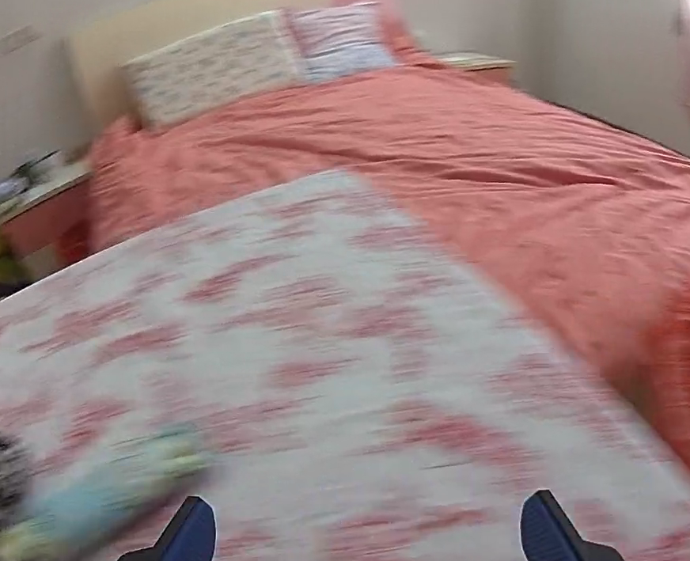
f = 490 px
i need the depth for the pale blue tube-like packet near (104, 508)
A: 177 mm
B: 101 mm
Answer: A
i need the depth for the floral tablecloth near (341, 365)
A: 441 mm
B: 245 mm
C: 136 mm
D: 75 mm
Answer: B
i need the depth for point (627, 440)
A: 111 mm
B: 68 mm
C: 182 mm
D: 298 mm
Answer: C
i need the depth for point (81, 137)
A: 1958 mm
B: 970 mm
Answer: A
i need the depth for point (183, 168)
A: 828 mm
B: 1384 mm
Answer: B
